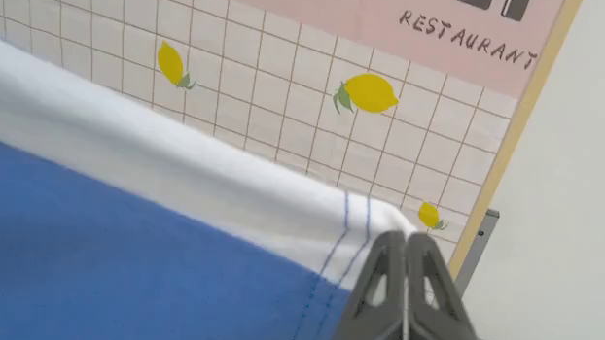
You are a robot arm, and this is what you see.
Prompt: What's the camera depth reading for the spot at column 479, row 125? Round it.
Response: 0.60 metres.

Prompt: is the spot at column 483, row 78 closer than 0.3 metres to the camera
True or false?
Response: False.

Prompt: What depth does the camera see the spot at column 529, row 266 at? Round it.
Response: 0.82 metres.

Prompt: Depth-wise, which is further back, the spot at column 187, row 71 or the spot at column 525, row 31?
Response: The spot at column 187, row 71.

